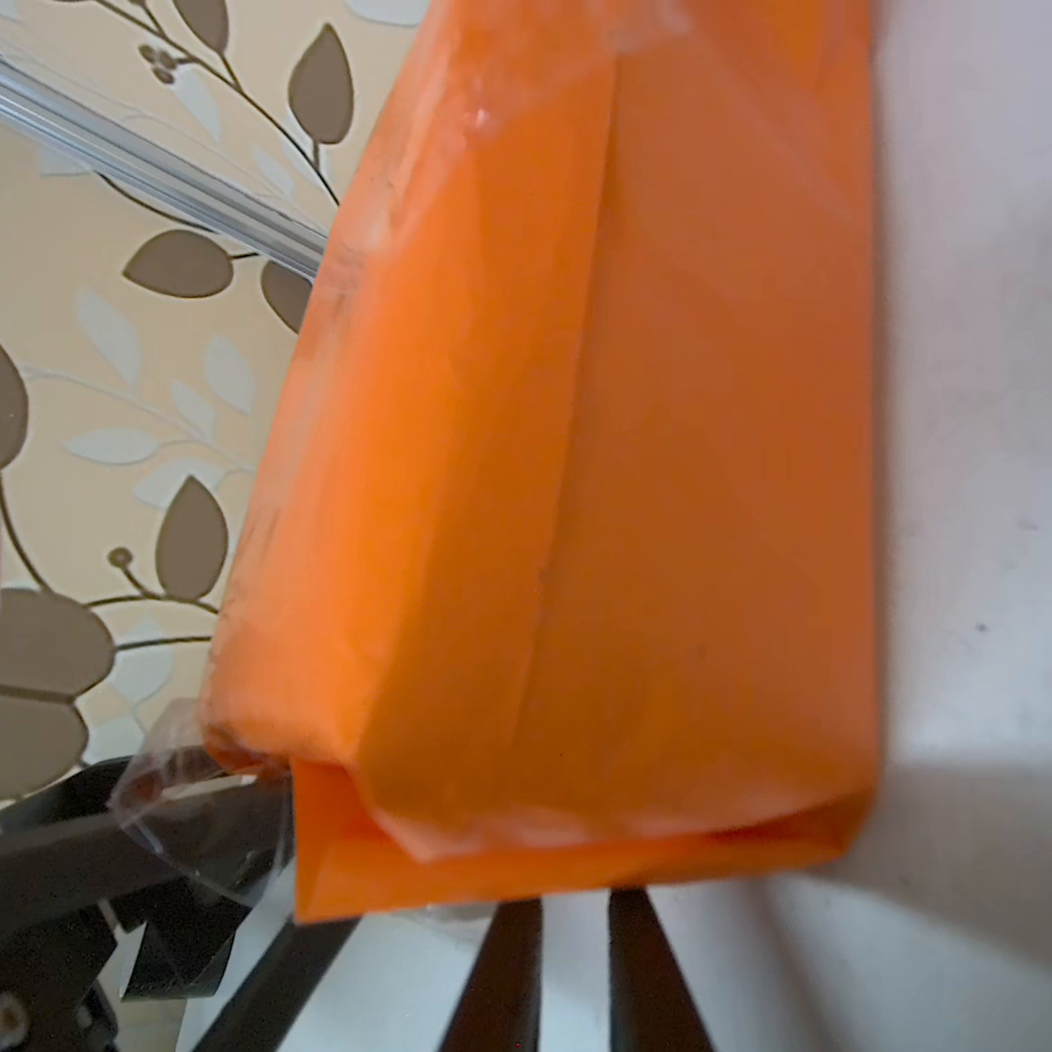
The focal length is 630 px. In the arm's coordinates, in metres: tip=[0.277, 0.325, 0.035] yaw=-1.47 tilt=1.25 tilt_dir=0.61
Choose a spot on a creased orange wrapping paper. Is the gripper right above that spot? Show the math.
Creased orange wrapping paper: pixel (555, 228)
Spot straight below the gripper: (707, 915)
Offset right in the image ≈ 0.054 m (measured in the arm's xy plane; from this camera angle, the point appears left of the landing spot)
Offset up in the image ≈ 0.057 m
Image right, in the arm's axes = (cos(yaw), sin(yaw)) = (cos(-1.47), sin(-1.47)) = (0.101, -0.995)
Image up, in the arm's axes = (-sin(yaw), cos(yaw)) = (0.995, 0.101)
Move = offset right * image right + offset up * image up = 0.054 * (0.101, -0.995) + 0.057 * (0.995, 0.101) = (0.062, -0.048) m
Goal = tip + move = (0.277, 0.325) + (0.062, -0.048) = (0.339, 0.277) m
Distance to move = sqrt(0.062^2 + (-0.048)^2) = 0.078 m
Lined up (within 0.02 m)? 0.078 >= 0.02, so no
